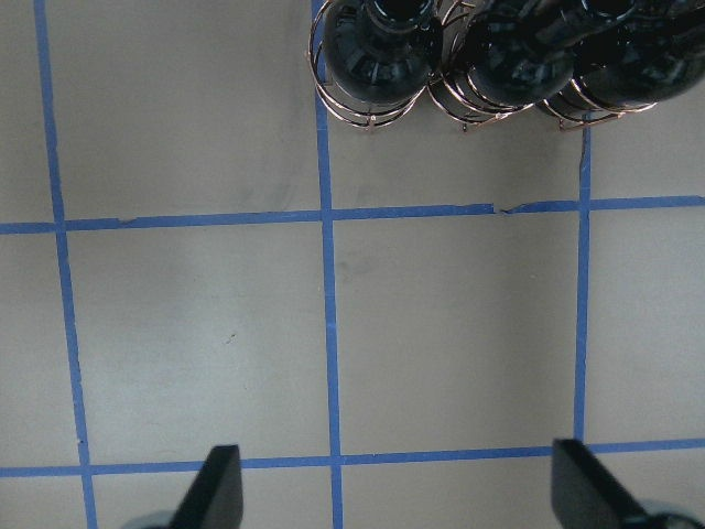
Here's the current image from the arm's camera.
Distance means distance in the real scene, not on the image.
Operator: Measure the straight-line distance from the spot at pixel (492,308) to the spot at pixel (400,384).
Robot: 4.5 inches
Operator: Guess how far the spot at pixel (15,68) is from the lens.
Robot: 17.5 inches
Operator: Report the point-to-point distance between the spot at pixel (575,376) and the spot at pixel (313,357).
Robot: 9.9 inches
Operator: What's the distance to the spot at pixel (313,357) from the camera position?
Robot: 19.0 inches
